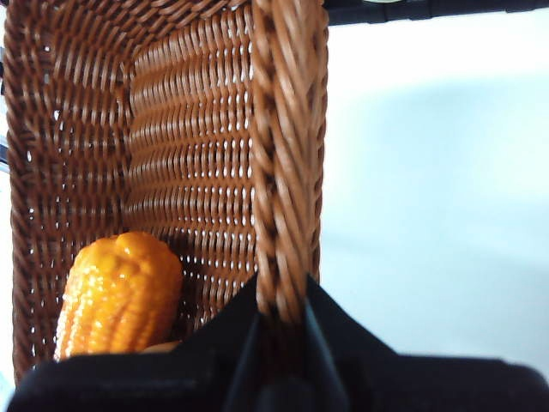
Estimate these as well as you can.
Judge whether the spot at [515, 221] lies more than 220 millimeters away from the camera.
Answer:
yep
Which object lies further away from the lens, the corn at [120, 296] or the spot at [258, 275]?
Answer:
The farther one is the corn at [120, 296].
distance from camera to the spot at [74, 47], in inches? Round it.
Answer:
Approximately 9 inches.
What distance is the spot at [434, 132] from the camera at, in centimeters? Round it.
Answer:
Depth: 37 centimeters.
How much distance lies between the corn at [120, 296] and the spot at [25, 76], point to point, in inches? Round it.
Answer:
They're about 5 inches apart.
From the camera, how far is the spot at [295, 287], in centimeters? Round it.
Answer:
10 centimeters from the camera.
